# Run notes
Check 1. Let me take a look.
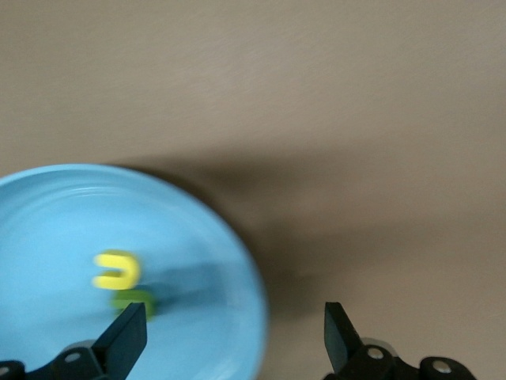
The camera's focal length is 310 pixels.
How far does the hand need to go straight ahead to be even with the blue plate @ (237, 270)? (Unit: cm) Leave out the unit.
2.3

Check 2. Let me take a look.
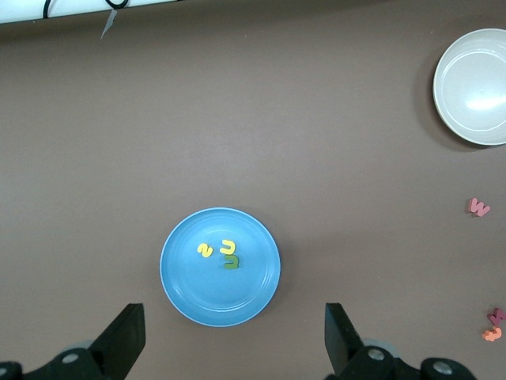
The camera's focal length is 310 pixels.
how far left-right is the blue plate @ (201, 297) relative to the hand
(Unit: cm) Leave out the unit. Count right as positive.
-8.2

